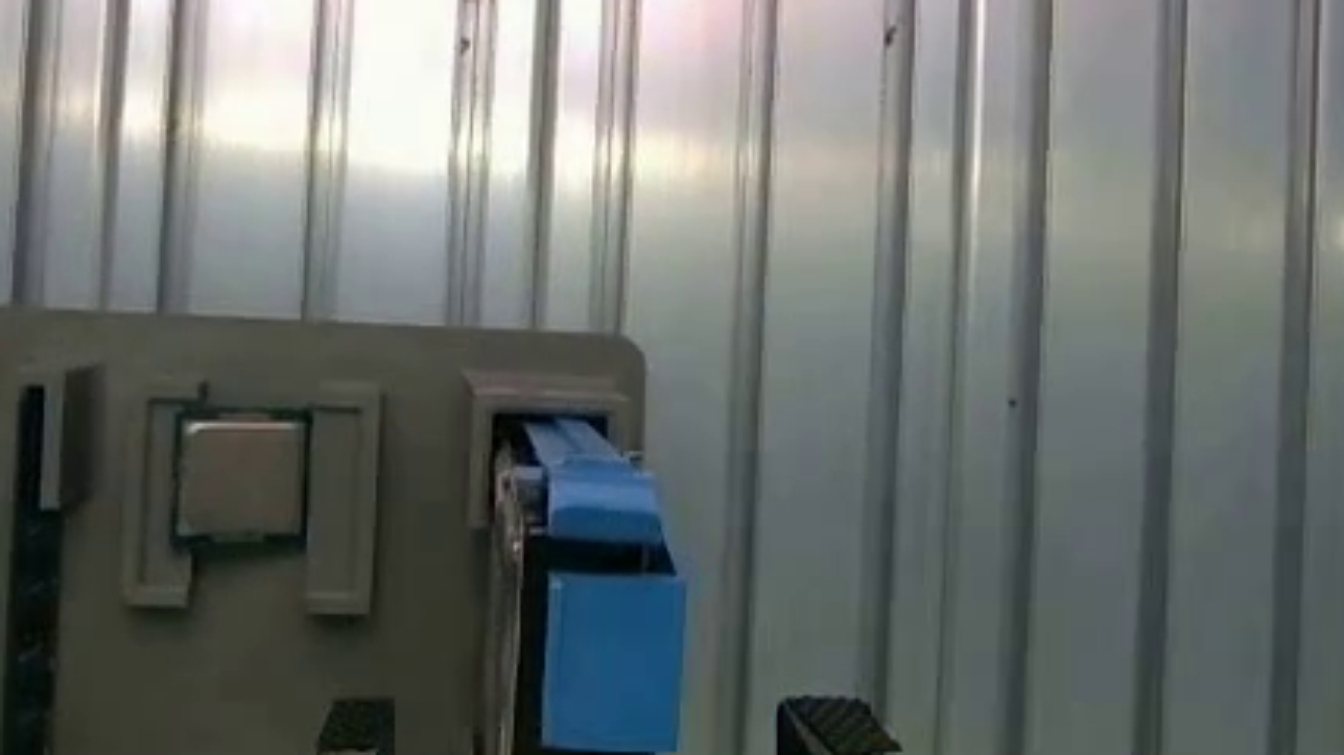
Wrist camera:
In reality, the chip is 33 mm wide.
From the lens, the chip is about 325 mm away.
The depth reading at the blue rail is 185 mm.
